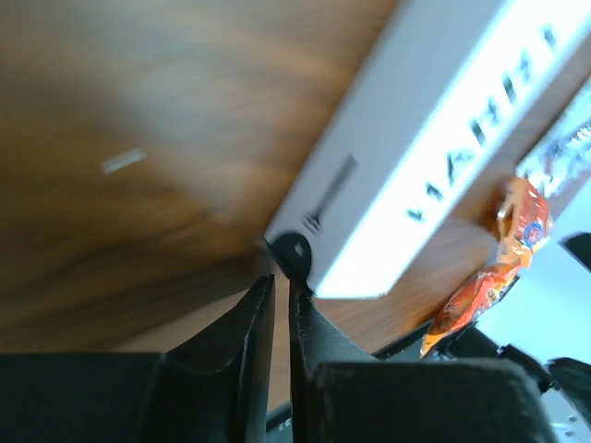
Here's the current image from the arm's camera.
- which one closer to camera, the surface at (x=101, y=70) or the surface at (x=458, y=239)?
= surface at (x=101, y=70)
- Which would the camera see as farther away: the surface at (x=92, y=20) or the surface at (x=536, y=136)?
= surface at (x=536, y=136)
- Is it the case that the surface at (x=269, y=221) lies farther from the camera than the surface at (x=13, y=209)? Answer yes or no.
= yes
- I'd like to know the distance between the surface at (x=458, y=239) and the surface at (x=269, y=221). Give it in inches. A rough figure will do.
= 9
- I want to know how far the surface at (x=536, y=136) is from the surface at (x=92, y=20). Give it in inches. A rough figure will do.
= 12
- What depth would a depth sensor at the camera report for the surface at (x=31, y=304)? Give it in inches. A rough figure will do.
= 4
